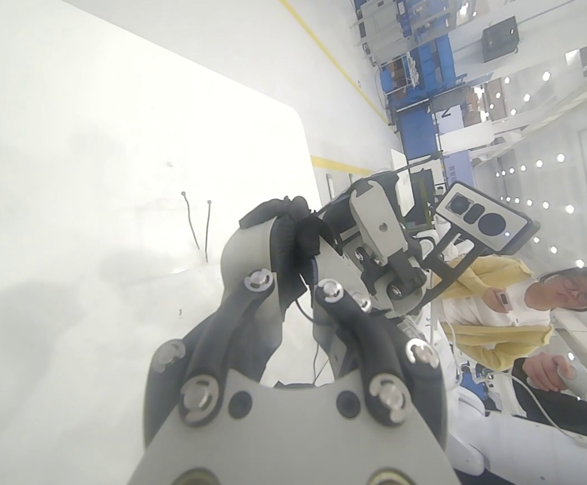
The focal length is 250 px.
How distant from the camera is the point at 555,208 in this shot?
21.714 ft

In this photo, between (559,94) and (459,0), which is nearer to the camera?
(459,0)

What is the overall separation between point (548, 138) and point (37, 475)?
32.037 ft

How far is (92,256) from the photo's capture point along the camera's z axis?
27.7 centimetres

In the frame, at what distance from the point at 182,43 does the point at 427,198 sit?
2531mm

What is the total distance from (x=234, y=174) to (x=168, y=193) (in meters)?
0.15

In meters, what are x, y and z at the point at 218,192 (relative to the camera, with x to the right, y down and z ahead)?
(-0.130, -0.089, 0.434)

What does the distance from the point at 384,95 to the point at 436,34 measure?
1.32 metres

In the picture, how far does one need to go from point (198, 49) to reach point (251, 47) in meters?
0.55

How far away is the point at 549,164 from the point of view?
253.84 inches

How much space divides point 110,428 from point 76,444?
2.6 centimetres

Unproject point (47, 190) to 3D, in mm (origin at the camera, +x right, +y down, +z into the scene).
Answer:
(-243, -53, 252)

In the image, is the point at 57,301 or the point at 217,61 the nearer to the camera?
the point at 57,301

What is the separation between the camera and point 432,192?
2648 millimetres

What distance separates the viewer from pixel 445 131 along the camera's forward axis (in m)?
6.29

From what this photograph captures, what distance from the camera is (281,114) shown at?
636 mm

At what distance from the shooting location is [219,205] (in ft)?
1.42

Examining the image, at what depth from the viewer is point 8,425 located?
220 mm

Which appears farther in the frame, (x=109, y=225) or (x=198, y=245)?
(x=198, y=245)

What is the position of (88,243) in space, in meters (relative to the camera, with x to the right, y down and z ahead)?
(-0.219, -0.002, 0.276)

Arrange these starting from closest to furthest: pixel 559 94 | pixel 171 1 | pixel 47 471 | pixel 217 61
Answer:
pixel 47 471 → pixel 171 1 → pixel 217 61 → pixel 559 94

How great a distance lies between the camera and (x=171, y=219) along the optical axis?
0.36 metres

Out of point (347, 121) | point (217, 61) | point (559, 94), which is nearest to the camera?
point (217, 61)
